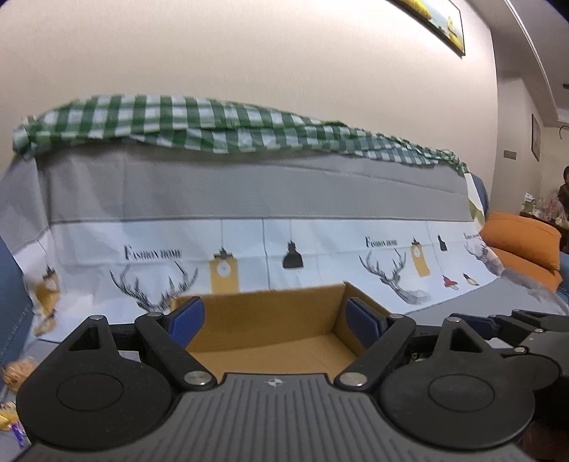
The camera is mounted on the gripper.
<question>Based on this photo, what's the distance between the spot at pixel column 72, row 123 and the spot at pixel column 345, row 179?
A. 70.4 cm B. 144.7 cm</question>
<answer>A</answer>
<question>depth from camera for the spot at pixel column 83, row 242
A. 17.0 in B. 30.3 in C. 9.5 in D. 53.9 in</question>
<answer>A</answer>
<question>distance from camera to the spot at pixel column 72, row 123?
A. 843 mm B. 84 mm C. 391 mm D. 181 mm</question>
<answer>C</answer>
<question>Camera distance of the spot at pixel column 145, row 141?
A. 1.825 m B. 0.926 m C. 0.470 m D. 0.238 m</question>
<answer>C</answer>
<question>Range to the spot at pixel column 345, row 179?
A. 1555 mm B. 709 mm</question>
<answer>B</answer>
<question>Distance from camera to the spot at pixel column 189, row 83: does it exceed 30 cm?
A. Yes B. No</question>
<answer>A</answer>
